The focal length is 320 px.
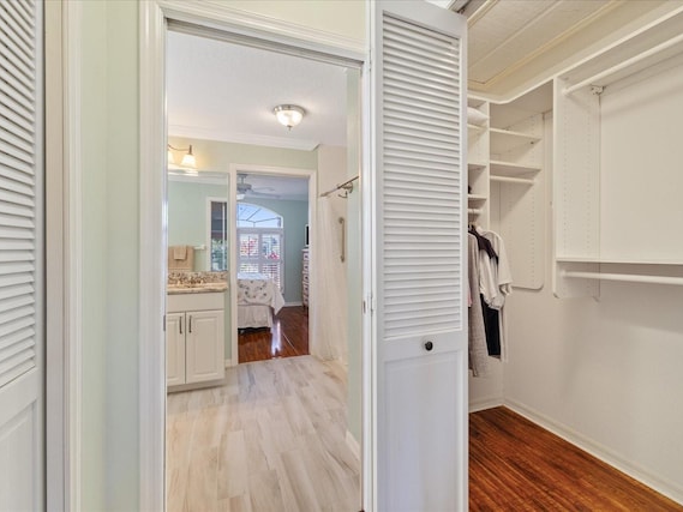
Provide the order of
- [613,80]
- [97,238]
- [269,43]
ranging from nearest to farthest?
1. [97,238]
2. [269,43]
3. [613,80]

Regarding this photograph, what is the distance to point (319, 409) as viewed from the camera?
2448 millimetres

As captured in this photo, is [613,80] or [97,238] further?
[613,80]

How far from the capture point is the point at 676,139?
155 centimetres

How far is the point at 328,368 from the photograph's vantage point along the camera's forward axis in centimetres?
324

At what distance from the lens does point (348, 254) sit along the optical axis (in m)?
2.03

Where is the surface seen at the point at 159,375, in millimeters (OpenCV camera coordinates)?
(-624, 412, 1115)

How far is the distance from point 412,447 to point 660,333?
4.97ft

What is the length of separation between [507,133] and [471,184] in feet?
1.33

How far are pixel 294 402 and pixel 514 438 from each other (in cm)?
162

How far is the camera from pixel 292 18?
123 centimetres

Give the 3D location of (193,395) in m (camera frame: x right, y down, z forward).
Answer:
(-1.28, 1.21, 2.82)

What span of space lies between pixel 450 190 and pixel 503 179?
1.04m

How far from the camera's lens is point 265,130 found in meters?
3.33

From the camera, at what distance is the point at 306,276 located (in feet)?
21.4

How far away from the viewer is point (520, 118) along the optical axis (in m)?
2.35

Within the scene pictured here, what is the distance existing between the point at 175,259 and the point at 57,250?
8.79 ft

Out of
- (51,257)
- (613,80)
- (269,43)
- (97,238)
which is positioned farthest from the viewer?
(613,80)

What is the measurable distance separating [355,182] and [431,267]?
79cm

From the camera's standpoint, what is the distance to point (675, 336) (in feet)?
5.19

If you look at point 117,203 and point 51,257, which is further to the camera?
point 117,203

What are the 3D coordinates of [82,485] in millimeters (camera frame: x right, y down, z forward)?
(-734, 651, 930)

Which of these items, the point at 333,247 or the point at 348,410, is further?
the point at 333,247
